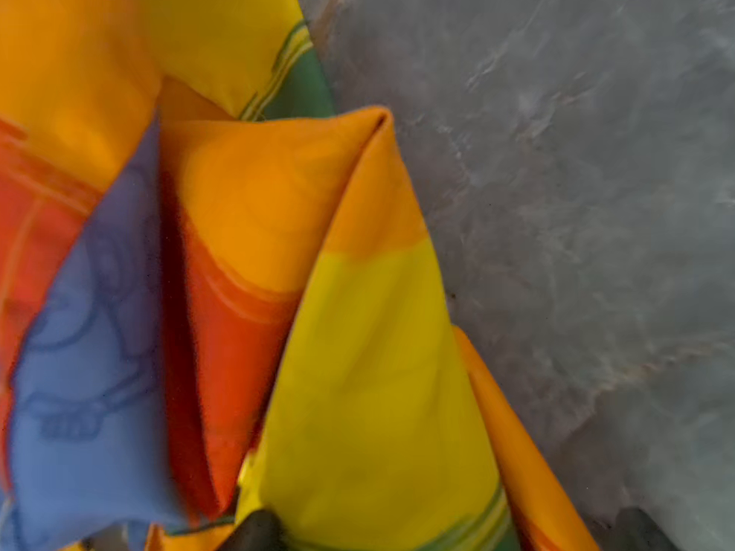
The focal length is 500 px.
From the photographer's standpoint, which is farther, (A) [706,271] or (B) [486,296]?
(B) [486,296]

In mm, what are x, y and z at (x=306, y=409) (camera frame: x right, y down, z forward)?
(-9, 21, 89)

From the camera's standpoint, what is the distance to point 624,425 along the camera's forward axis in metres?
0.108

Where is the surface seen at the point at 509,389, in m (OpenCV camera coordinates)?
(0.035, 0.026, 0.120)

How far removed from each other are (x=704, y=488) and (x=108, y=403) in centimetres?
11.9

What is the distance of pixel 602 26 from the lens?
0.328 ft

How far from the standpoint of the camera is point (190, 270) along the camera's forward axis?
9.4 cm

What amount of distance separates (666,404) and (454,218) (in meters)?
0.062

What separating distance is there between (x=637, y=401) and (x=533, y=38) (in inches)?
3.17

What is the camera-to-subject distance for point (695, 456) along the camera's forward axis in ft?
0.332

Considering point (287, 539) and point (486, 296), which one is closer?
point (287, 539)

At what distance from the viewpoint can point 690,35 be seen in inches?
3.65

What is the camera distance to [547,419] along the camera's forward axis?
116mm

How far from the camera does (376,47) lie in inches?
4.95

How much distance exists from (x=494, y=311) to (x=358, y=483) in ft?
0.165

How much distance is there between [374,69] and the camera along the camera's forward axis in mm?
127

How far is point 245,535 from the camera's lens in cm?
8.8

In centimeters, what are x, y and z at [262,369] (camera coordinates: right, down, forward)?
(-1.7, 1.5, 9.0)

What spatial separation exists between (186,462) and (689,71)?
0.123 meters

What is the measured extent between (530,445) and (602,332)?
0.094ft

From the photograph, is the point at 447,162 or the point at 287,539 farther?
the point at 447,162
